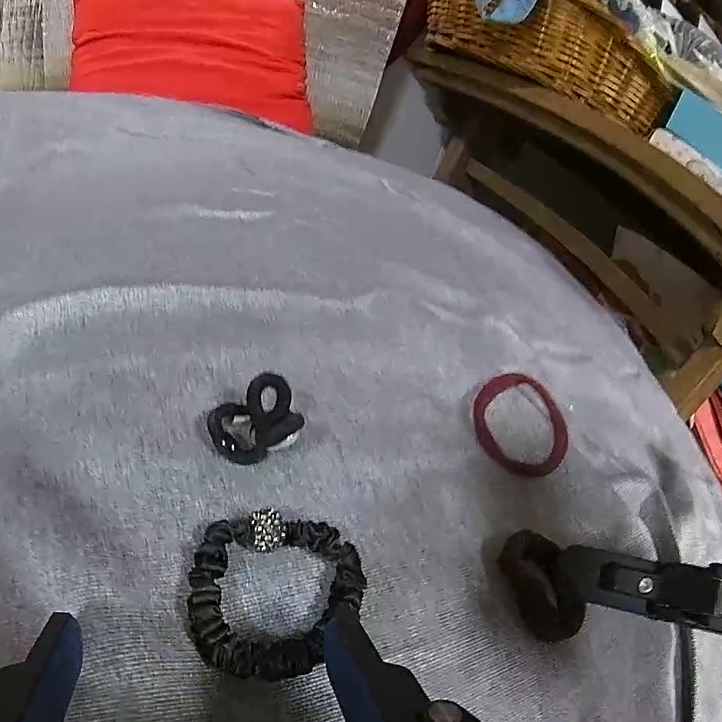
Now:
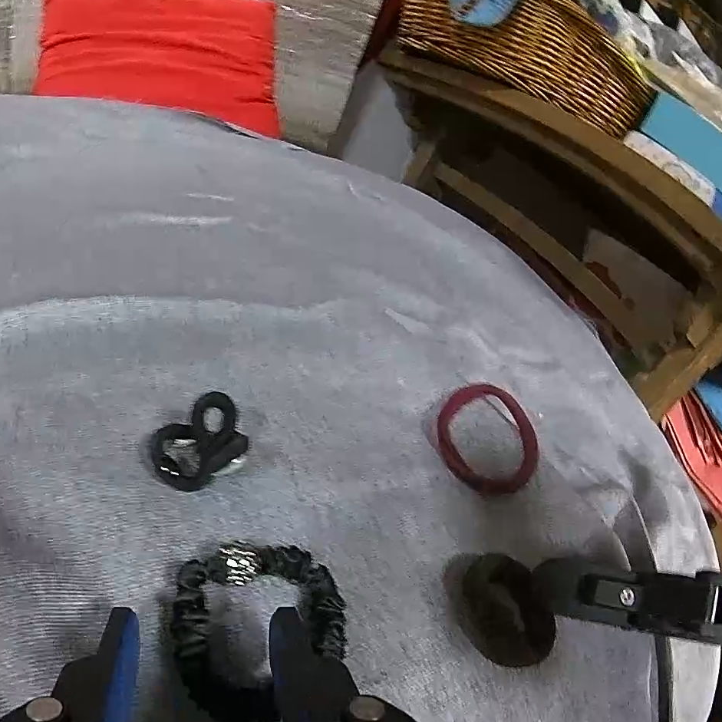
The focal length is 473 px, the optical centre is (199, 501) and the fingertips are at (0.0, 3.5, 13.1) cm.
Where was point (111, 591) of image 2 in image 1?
[174, 555]
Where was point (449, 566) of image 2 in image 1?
[485, 543]
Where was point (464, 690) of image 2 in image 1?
[498, 659]
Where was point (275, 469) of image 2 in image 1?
[323, 447]
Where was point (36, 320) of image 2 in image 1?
[92, 306]
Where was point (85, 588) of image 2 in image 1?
[149, 553]
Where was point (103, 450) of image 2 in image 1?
[164, 426]
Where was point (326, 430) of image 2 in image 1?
[370, 412]
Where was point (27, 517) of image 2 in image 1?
[91, 487]
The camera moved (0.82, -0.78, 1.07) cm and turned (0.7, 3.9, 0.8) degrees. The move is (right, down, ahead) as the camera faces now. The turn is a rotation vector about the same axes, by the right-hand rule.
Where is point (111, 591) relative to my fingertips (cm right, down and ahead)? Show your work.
Match in image 1: (174, 555)
Lens distortion: small
With the camera's turn undone = (174, 555) rotated by (-0.7, -3.9, -0.8) degrees = (142, 562)
Parallax in x = 142 - 111 = 31 px
Pixels from centre = 142 - 199 = -57 px
Depth = (focal length · move right - pixels from centre · move ahead) / parallax = (473 · 0.82 - (-57) · 1.07) / 31 = (387.86 - (-60.99)) / 31 = 448.85 / 31 = 14.5 cm
Right of the camera = (x - centre x) · depth / focal length = (111 - 199) · 14.5 / 473 = -2.7 cm
Down from the camera = (y - centre y) · depth / focal length = (591 - 501) · 14.5 / 473 = 2.8 cm
From the fingertips = (right, down, depth) - fingertips = (-2.7, 2.8, 14.5) - (0.0, 3.5, 13.1) = (-2.7, -0.7, 1.4) cm
Is that point where the fingertips would close? no
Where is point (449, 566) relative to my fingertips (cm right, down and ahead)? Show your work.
Match in image 1: (485, 543)
Lens distortion: too large to triangulate
Estimated depth ≈ 15.9 cm
Right of the camera ≈ 9.4 cm
Down from the camera ≈ 2.4 cm
From the fingertips = (right, down, depth) - fingertips = (9.4, 2.4, 15.9) - (0.0, 3.5, 13.1) = (9.4, -1.1, 2.8) cm
Is that point where the fingertips would close? no
